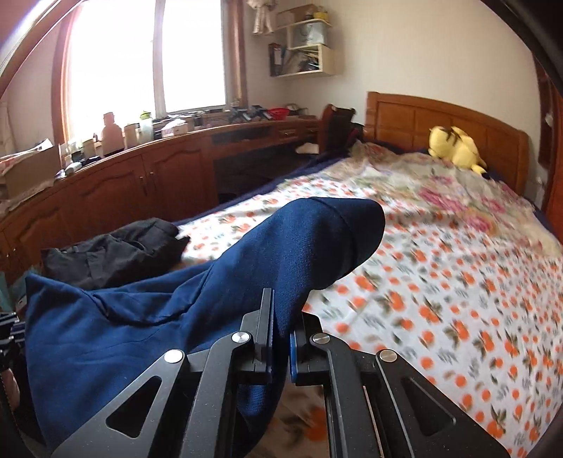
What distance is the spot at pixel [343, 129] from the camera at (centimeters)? About 124 cm from the camera.
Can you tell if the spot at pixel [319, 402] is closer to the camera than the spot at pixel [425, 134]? Yes.
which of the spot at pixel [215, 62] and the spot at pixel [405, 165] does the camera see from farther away The spot at pixel [215, 62] is further away.
